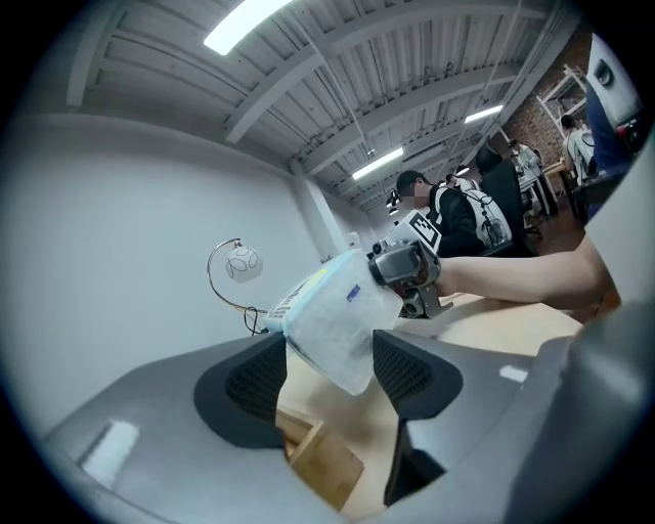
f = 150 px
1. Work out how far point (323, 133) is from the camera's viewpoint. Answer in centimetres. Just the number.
227.5
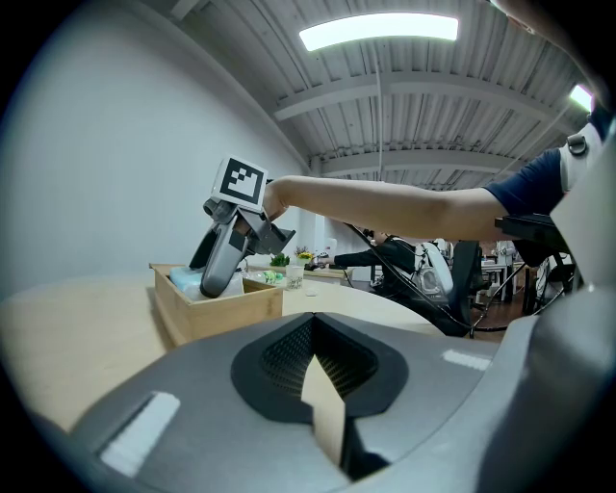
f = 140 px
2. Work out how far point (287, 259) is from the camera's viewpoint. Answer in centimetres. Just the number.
162.9
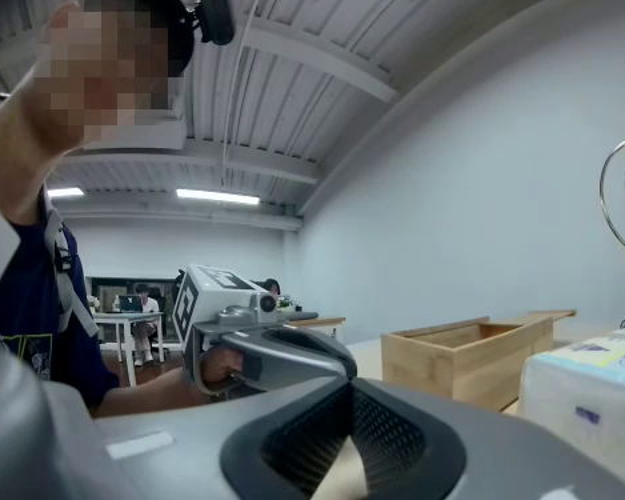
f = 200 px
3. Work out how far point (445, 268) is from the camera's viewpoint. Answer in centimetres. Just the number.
120.2
